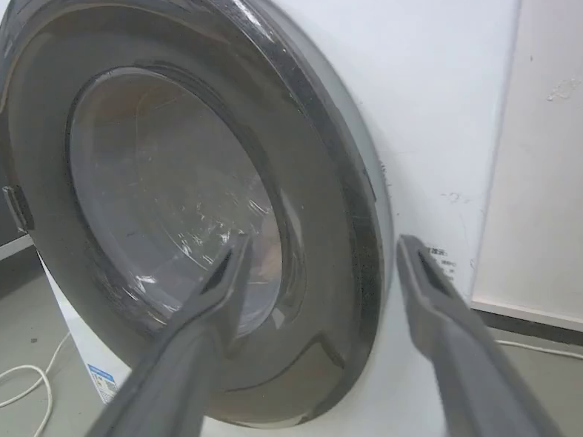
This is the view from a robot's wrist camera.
Question: Is the door seen at <42, 146> more in the foreground than the spot at pixel <387, 14>?
Answer: no

Question: Is the spot at pixel <480, 27> more in the foreground than the spot at pixel <66, 131>?
Answer: yes

Question: Is the spot at pixel <84, 397> more in the foreground than the spot at pixel <246, 338>?
Answer: no

